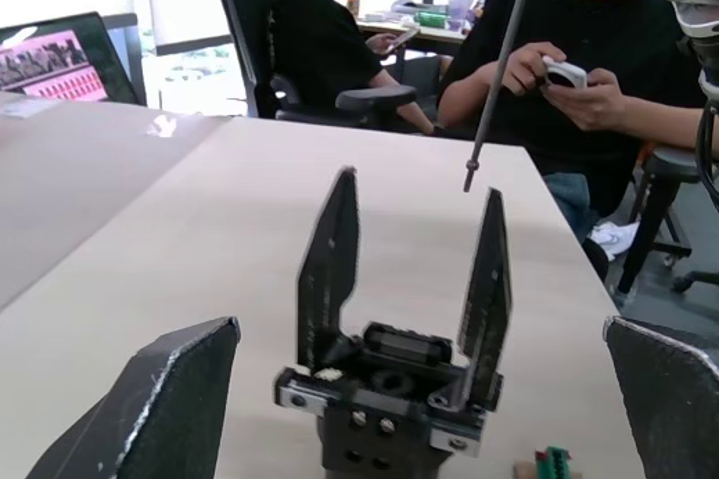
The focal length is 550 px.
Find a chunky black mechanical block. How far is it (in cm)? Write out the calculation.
Position in the image: (395, 407)
Edge pixels: (298, 331), (501, 377)
Span in pixels = sqrt((501 - 298)^2 + (377 - 331)^2) = 208 px
True span ≈ 7.3 cm
Depth = focal length * true span / span in pixels = 550 * 7.3 / 208 = 19.3 cm
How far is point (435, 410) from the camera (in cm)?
19.1
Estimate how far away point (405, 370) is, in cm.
21.6
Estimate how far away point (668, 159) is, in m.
0.889
